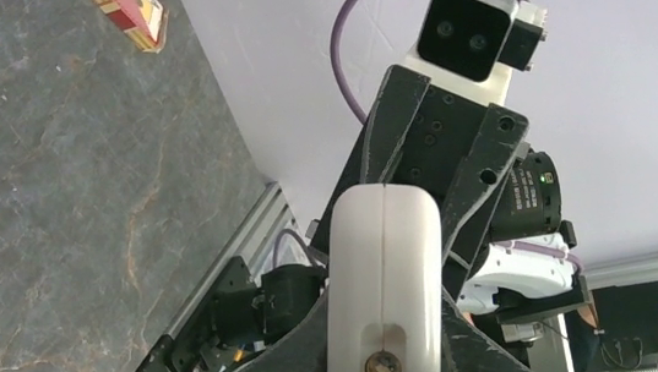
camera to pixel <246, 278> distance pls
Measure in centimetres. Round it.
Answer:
72
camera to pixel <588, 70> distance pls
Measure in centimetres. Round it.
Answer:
71
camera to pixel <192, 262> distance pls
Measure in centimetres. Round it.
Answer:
63
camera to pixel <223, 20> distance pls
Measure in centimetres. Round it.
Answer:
79
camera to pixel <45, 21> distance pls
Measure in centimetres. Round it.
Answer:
52
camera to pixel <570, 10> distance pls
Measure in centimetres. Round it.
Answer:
69
